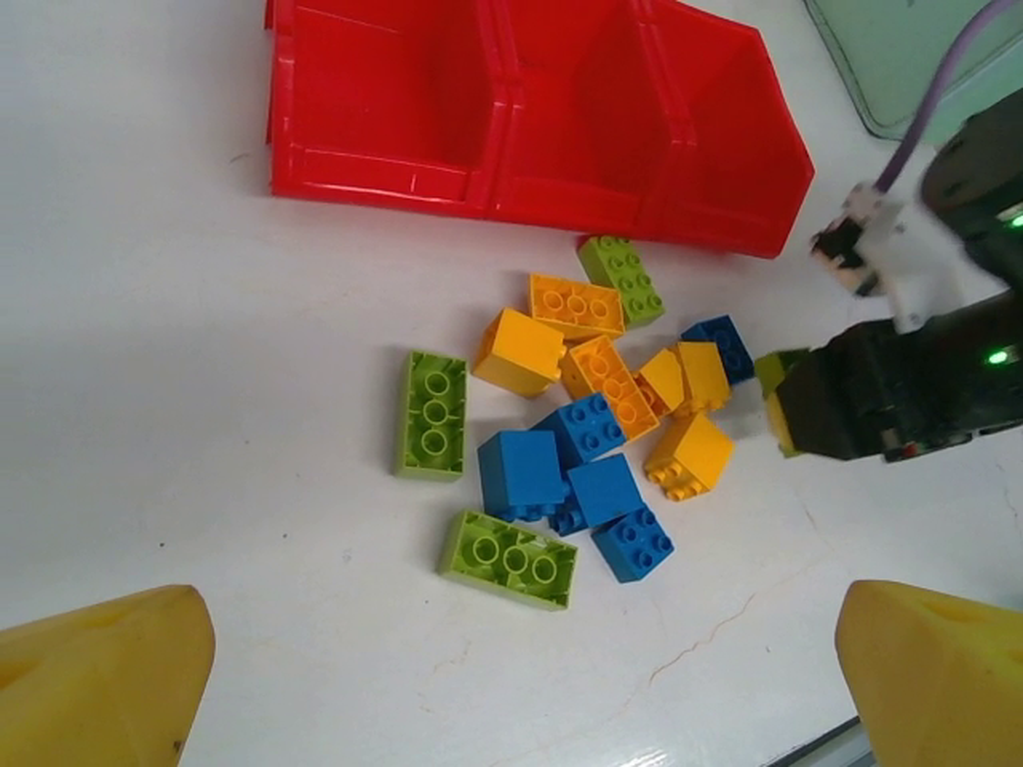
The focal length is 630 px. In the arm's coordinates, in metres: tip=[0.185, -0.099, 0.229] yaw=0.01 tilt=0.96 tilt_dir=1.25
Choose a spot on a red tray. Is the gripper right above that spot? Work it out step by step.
Red tray: at (630, 119)
Spot straight below the gripper: (315, 654)
Offset right in the picture ≈ 0.160 m
Offset up in the picture ≈ 0.338 m
Picture right, in the arm's axes = (cos(yaw), sin(yaw)) = (cos(0.01), sin(0.01)) = (1.000, 0.010)
Picture up, in the arm's axes = (-sin(yaw), cos(yaw)) = (-0.010, 1.000)
Move = offset right · picture right + offset up · picture up = 0.160 · (1.000, 0.010) + 0.338 · (-0.010, 1.000) = (0.157, 0.340) m
New position = tip + move = (0.185, -0.099) + (0.157, 0.340) = (0.342, 0.241) m
Distance to move = √(0.157² + 0.340²) = 0.374 m
Lined up (within 0.02 m)? 0.374 ≥ 0.02, so no
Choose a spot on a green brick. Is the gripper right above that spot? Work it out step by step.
Green brick: at (491, 555)
Spot straight below the gripper: (315, 654)
Offset right in the picture ≈ 0.074 m
Offset up in the picture ≈ 0.045 m
Picture right, in the arm's axes = (cos(yaw), sin(yaw)) = (cos(0.01), sin(0.01)) = (1.000, 0.010)
Picture up, in the arm's axes = (-sin(yaw), cos(yaw)) = (-0.010, 1.000)
Move = offset right · picture right + offset up · picture up = 0.074 · (1.000, 0.010) + 0.045 · (-0.010, 1.000) = (0.074, 0.046) m
New position = tip + move = (0.185, -0.099) + (0.074, 0.046) = (0.259, -0.053) m
Distance to move = √(0.074² + 0.046²) = 0.087 m
Lined up (within 0.02 m)? 0.087 ≥ 0.02, so no
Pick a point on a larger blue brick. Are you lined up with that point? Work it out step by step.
Larger blue brick: at (587, 432)
Spot straight below the gripper: (315, 654)
Offset right in the picture ≈ 0.120 m
Offset up in the picture ≈ 0.109 m
Picture right, in the arm's axes = (cos(yaw), sin(yaw)) = (cos(0.01), sin(0.01)) = (1.000, 0.010)
Picture up, in the arm's axes = (-sin(yaw), cos(yaw)) = (-0.010, 1.000)
Move = offset right · picture right + offset up · picture up = 0.120 · (1.000, 0.010) + 0.109 · (-0.010, 1.000) = (0.119, 0.110) m
New position = tip + move = (0.185, -0.099) + (0.119, 0.110) = (0.304, 0.011) m
Distance to move = √(0.119² + 0.110²) = 0.162 m
Lined up (within 0.02 m)? 0.162 ≥ 0.02, so no
